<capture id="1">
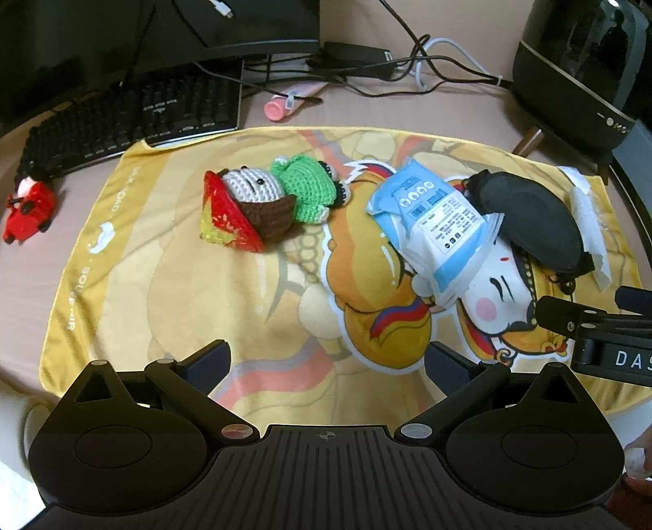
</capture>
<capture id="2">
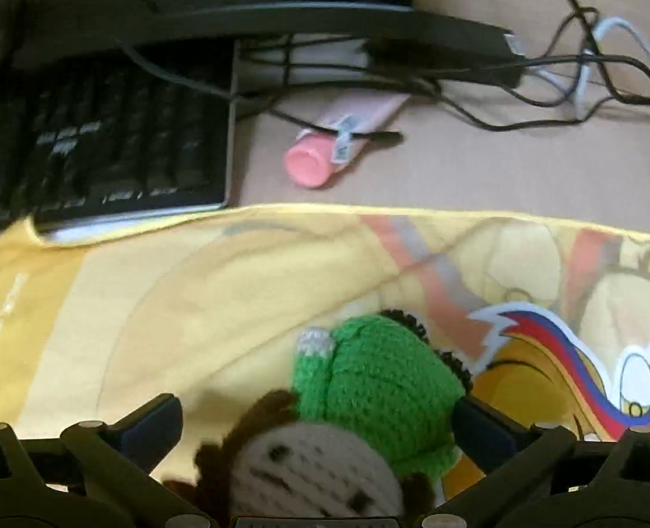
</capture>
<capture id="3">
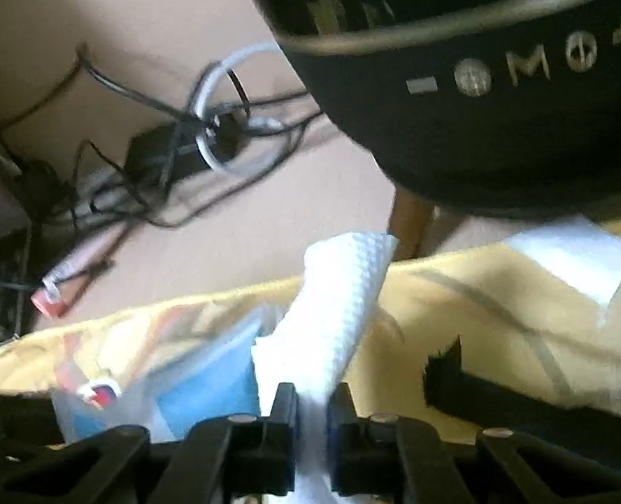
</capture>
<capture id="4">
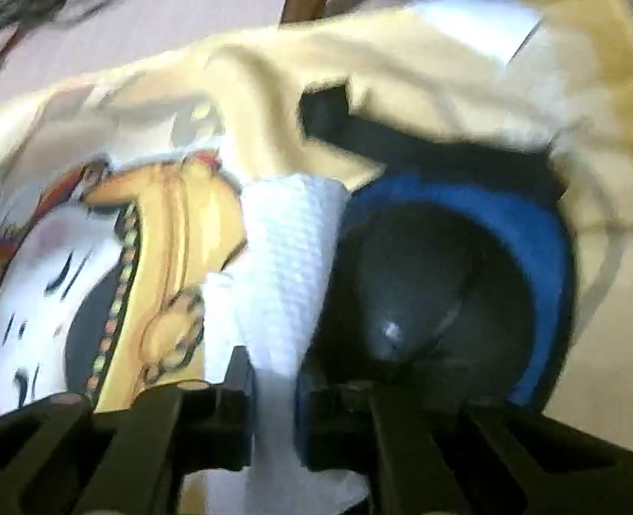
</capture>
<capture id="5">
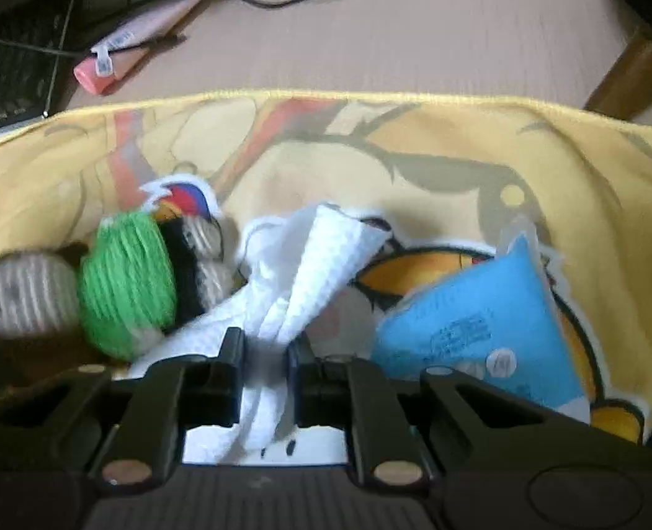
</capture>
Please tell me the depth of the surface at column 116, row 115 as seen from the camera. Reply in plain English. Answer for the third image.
Seen from the camera, the surface at column 116, row 115 lies at a depth of 49.3 cm.
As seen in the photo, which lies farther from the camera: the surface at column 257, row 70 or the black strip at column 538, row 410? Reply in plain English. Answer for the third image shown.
Between the surface at column 257, row 70 and the black strip at column 538, row 410, the one lying at greater depth is the surface at column 257, row 70.
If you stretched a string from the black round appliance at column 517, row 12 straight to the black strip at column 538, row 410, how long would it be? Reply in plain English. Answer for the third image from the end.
The direct distance between the black round appliance at column 517, row 12 and the black strip at column 538, row 410 works out to 13.9 cm.
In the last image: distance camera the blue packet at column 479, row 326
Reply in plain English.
The distance between the lens and the blue packet at column 479, row 326 is 13.1 cm.
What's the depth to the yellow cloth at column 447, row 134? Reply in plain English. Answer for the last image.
The yellow cloth at column 447, row 134 lies at roughly 20.6 cm from the camera.
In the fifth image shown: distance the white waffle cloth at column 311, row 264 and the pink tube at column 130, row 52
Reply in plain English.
Between the white waffle cloth at column 311, row 264 and the pink tube at column 130, row 52, the distance is 24.5 cm.
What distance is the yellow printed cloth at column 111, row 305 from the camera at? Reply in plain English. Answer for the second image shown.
The yellow printed cloth at column 111, row 305 is at a depth of 20.0 cm.
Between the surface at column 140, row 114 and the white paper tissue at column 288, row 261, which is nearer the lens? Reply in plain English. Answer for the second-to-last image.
Measured from the camera, the closer of the white paper tissue at column 288, row 261 and the surface at column 140, row 114 is the white paper tissue at column 288, row 261.
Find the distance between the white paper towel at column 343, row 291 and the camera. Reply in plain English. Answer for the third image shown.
From where the picture was taken, the white paper towel at column 343, row 291 is about 15.2 cm away.
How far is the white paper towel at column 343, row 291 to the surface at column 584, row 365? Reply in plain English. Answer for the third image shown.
The distance separating the white paper towel at column 343, row 291 and the surface at column 584, row 365 is roughly 11.8 cm.
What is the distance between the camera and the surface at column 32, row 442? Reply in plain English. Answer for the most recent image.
The distance between the lens and the surface at column 32, row 442 is 5.3 cm.
